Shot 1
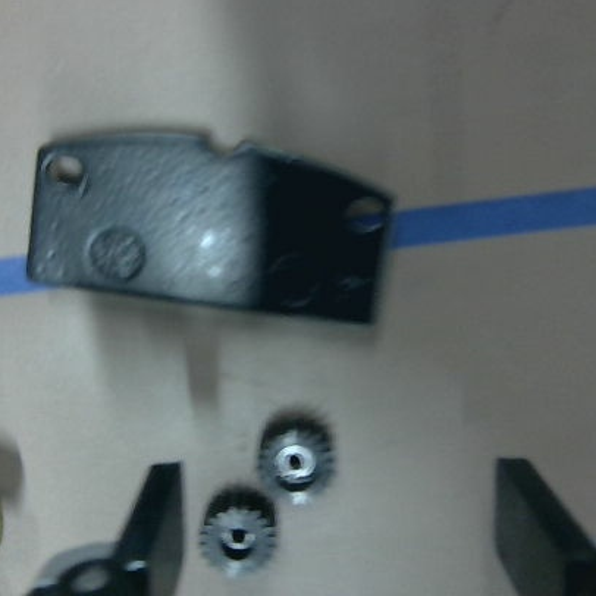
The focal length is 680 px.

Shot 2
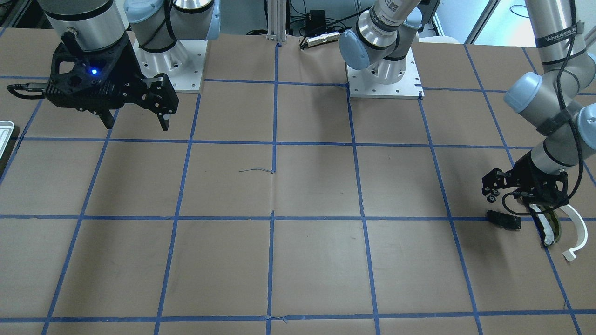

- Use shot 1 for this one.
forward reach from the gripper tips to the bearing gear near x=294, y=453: 2.8 cm
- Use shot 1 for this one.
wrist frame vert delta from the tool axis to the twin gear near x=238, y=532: 2.6 cm down
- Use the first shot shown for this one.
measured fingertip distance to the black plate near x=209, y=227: 7.0 cm
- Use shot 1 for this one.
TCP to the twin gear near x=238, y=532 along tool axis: 2.8 cm
